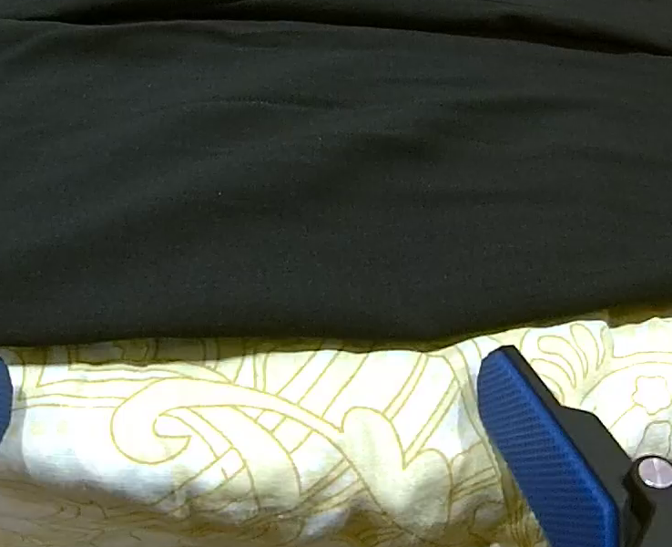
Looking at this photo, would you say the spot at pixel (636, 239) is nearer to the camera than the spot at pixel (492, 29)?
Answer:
yes
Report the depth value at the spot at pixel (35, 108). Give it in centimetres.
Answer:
16.9
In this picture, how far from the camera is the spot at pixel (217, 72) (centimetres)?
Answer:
19.7
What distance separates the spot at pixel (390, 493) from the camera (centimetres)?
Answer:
10.6
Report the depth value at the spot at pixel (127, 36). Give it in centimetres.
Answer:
20.6
